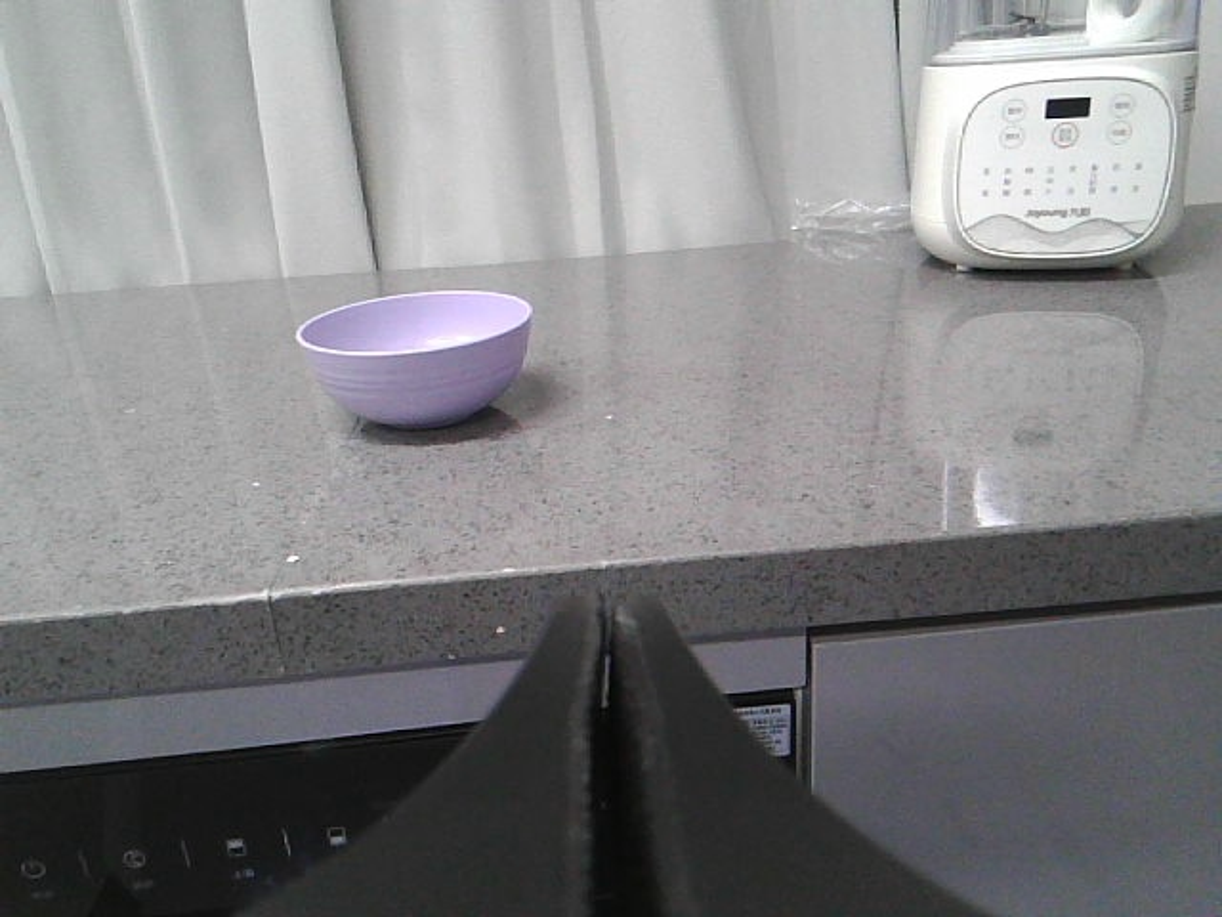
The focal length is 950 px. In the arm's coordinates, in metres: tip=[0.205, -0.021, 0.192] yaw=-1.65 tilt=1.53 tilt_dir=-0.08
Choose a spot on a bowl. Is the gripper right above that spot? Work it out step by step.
Bowl: at (413, 362)
Where the gripper would land: below the picture
Offset right in the picture ≈ -0.100 m
Offset up in the picture ≈ 0.365 m
Picture right, in the arm's axes = (cos(yaw), sin(yaw)) = (cos(-1.65), sin(-1.65)) = (-0.079, -0.997)
Picture up, in the arm's axes = (-sin(yaw), cos(yaw)) = (0.997, -0.079)
Move = offset right × picture right + offset up × picture up = -0.100 × (-0.079, -0.997) + 0.365 × (0.997, -0.079) = (0.372, 0.071) m
New position = tip + move = (0.205, -0.021) + (0.372, 0.071) = (0.577, 0.050) m
Length of the move = √(0.372² + 0.071²) = 0.379 m
Lined up (within 0.02 m)? 0.379 ≥ 0.02, so no
